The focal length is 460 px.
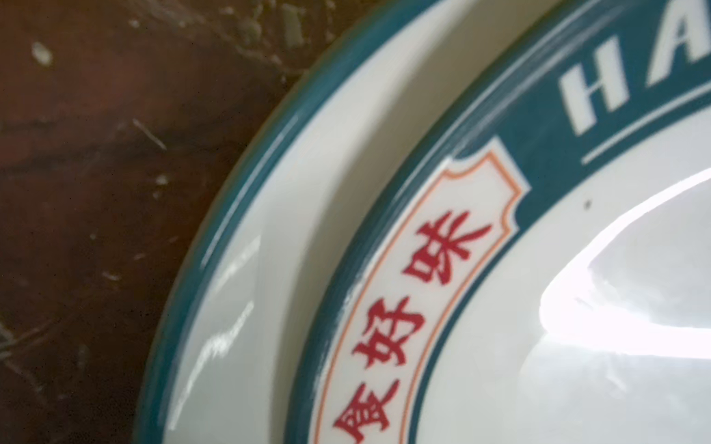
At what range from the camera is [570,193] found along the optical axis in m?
0.090

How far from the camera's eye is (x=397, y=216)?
0.077 meters

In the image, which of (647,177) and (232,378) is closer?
(232,378)

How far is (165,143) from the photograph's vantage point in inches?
3.31

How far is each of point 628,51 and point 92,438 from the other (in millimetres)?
112

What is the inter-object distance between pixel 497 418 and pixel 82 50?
10.5 centimetres

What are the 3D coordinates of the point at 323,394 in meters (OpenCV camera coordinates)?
(-0.006, 0.030, 0.082)

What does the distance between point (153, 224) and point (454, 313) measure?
60mm

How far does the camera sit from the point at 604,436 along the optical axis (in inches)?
4.17

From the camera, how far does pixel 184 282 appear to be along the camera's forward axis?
0.215 feet

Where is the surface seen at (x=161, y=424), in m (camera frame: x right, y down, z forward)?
(-0.031, 0.030, 0.066)

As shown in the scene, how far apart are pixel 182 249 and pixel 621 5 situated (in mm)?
79

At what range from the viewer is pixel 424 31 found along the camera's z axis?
0.074 metres

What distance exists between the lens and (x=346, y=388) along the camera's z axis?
0.085 m

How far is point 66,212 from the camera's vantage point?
0.255 ft

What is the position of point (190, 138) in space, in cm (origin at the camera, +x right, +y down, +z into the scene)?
(-3.1, -1.5, 8.6)

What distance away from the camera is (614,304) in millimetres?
102

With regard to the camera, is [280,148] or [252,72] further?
[252,72]

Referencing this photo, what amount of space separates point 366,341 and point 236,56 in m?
0.055

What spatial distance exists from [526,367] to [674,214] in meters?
0.039
